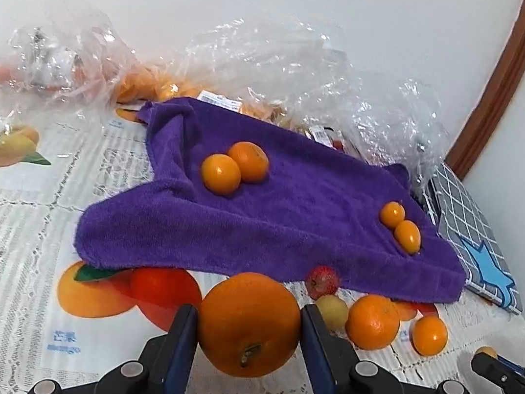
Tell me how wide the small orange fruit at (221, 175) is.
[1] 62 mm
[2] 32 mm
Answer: 2
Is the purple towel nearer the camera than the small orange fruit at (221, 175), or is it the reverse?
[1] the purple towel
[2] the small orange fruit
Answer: 2
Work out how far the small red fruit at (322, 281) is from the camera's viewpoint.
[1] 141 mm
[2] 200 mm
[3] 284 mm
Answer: 2
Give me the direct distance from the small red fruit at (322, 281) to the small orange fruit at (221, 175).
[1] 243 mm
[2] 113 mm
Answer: 2
